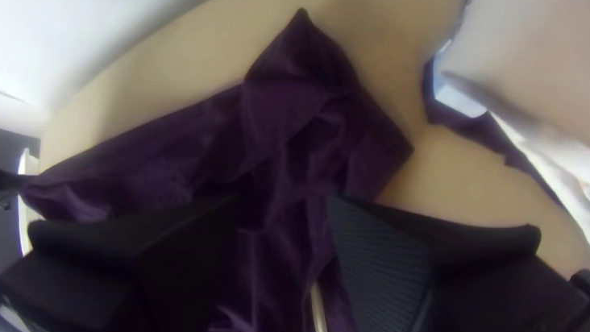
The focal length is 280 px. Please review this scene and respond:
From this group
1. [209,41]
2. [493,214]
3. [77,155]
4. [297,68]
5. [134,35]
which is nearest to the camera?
[493,214]

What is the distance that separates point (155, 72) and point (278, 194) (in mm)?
248

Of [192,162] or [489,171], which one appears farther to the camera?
[192,162]

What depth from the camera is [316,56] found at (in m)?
0.212

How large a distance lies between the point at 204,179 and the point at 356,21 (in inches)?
7.36

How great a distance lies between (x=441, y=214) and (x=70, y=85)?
1025 millimetres

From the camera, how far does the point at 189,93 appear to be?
27.7 centimetres

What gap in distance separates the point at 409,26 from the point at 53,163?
69.7cm

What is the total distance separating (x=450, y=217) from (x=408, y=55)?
0.126 meters

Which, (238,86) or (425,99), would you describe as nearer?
(425,99)

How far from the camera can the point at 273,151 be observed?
192 mm

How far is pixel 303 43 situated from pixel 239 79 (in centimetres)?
7.3

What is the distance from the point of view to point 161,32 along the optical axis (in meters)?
0.317

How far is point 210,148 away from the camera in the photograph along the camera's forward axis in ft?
0.748

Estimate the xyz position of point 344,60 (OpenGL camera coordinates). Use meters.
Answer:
(0.041, 0.085, -0.211)

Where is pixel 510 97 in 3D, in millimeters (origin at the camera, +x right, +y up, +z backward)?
(68, 18, -65)

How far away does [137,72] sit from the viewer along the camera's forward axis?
0.327m

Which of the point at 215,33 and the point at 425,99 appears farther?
the point at 215,33

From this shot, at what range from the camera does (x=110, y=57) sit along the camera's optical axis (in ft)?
1.900

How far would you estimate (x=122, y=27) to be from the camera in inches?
18.79

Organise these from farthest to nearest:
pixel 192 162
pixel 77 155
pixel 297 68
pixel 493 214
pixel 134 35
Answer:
1. pixel 134 35
2. pixel 77 155
3. pixel 192 162
4. pixel 297 68
5. pixel 493 214

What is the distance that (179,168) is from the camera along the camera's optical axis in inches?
9.86

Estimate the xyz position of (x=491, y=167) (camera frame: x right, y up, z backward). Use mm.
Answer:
(139, -6, -161)
